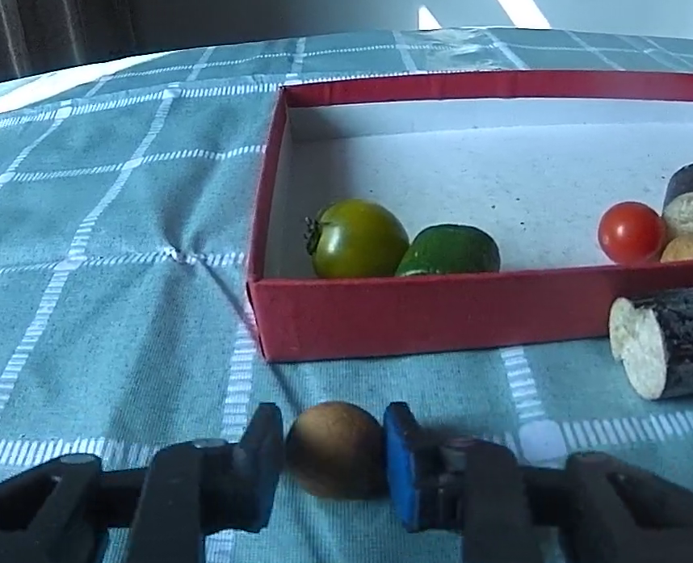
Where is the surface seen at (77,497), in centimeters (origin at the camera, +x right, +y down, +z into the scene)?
(-4.0, 3.3, 8.1)

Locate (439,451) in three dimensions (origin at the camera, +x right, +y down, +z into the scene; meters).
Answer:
(0.017, 0.032, 0.108)

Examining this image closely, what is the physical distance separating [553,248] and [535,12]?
0.908m

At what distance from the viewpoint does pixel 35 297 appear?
23.2cm

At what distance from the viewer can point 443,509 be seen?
0.100m

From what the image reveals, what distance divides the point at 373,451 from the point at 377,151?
0.691 feet

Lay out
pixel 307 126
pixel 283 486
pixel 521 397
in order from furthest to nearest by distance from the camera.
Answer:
pixel 307 126
pixel 521 397
pixel 283 486

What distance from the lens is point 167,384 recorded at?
19.1 cm

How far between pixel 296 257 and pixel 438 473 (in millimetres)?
148

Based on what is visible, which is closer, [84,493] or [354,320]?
[84,493]

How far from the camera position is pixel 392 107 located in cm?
33.2

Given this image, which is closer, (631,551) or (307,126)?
(631,551)

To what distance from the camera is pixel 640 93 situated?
33.0 centimetres

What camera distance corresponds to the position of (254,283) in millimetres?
178

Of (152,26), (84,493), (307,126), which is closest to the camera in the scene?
(84,493)

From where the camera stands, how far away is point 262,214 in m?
0.218

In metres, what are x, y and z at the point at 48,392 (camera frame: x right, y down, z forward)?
(-0.103, 0.039, 0.188)

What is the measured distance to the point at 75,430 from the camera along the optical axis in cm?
17.3

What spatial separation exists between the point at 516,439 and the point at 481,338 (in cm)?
3.8

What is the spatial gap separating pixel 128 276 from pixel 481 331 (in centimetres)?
14.4

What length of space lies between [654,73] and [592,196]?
12.9 centimetres

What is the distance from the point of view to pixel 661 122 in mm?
335
